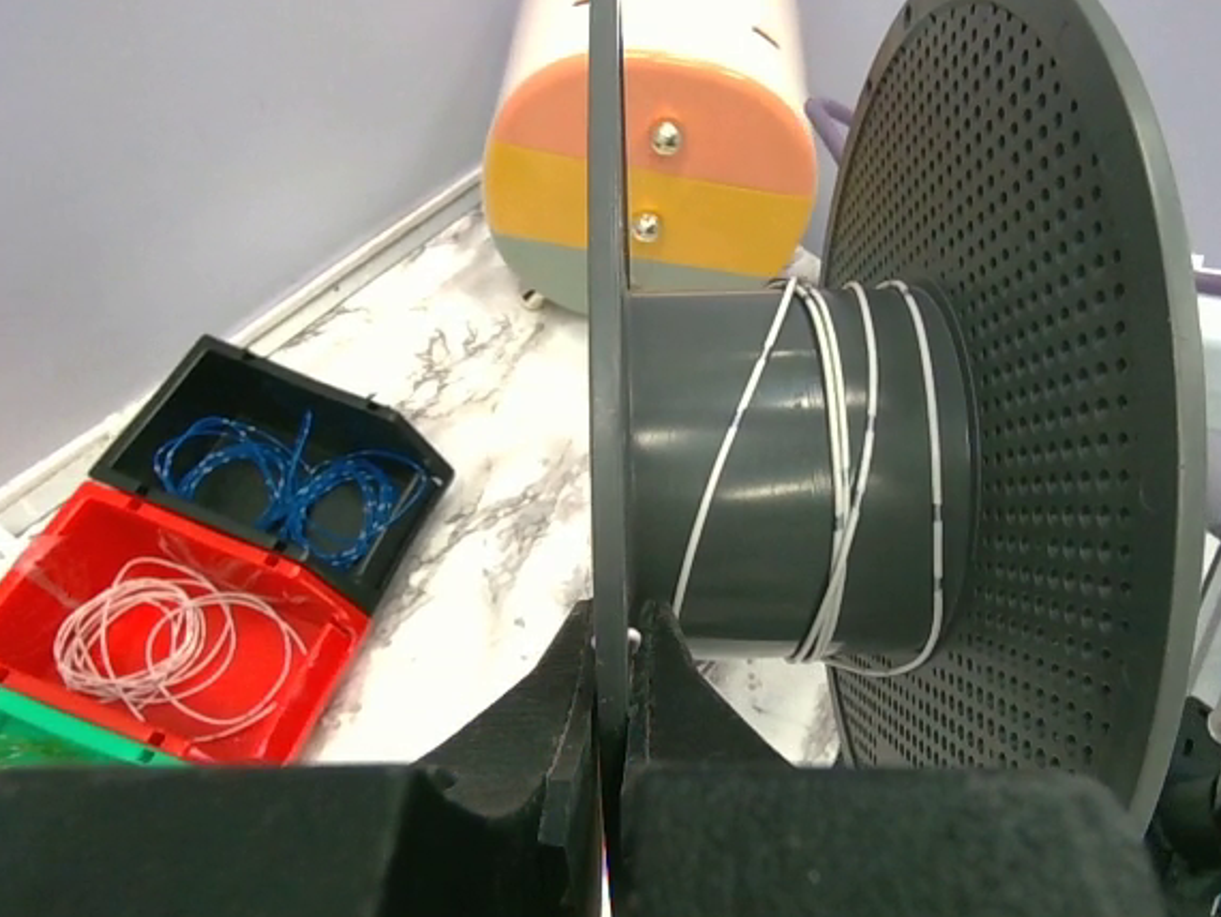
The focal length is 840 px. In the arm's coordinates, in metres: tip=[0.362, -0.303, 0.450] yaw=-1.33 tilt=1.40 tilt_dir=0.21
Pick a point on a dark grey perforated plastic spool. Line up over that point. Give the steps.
Dark grey perforated plastic spool: pixel (1007, 183)
Spot straight below the gripper: (519, 884)
Error right in the picture ≈ 0.055 m
Error up in the picture ≈ 0.062 m
Picture right, in the arm's axes = (cos(yaw), sin(yaw)) = (cos(-1.33), sin(-1.33)) = (0.238, -0.971)
Picture up, in the arm's axes = (-sin(yaw), cos(yaw)) = (0.971, 0.238)
Move = error right × picture right + error up × picture up = 0.055 × (0.238, -0.971) + 0.062 × (0.971, 0.238) = (0.073, -0.039) m
New position = tip + move = (0.362, -0.303) + (0.073, -0.039) = (0.435, -0.342) m
Distance to move = √(0.073² + (-0.039)²) = 0.083 m
Lined up before the move (within 0.02 m)? 0.083 ≥ 0.02, so no
